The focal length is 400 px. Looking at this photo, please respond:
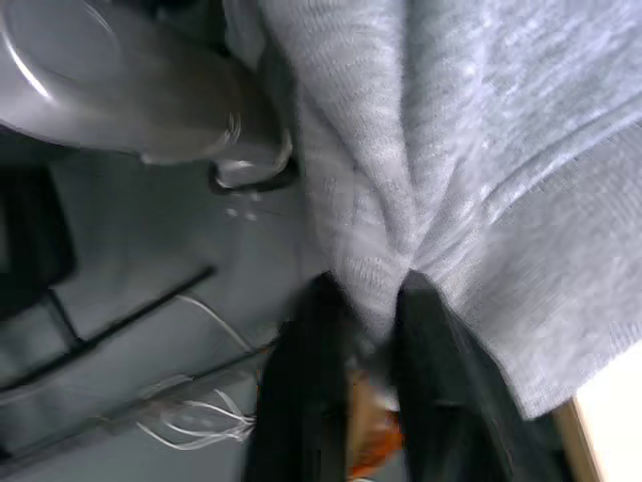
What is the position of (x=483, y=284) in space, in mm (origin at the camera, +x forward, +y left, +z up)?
(99, -42, -11)

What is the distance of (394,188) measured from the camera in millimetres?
66

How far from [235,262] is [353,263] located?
80.2cm

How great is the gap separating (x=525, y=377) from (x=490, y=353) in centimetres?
4.2

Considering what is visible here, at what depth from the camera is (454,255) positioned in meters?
0.097

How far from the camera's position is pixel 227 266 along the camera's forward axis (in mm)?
850

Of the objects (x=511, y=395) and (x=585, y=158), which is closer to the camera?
(x=511, y=395)

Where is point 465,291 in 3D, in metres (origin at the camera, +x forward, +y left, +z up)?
(0.101, -0.038, -0.013)

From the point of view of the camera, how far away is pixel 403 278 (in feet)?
0.240

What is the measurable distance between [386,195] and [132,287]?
879 mm

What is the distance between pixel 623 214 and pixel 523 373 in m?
0.047

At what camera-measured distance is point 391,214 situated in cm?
6.8

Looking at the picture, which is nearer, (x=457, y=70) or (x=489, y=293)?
(x=457, y=70)

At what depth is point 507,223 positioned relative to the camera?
0.319ft

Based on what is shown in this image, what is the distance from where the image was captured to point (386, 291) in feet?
0.235

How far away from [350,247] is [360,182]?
12 millimetres

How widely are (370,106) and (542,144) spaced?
5.4 centimetres

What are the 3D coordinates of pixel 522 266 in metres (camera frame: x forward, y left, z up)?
(0.096, -0.050, -0.006)

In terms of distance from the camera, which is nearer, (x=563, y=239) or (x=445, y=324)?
(x=445, y=324)

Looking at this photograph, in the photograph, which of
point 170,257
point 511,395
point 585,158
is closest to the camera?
point 511,395

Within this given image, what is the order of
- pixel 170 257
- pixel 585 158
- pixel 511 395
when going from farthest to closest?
pixel 170 257 → pixel 585 158 → pixel 511 395

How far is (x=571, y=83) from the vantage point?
0.285 feet

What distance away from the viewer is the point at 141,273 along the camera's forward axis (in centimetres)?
84.0
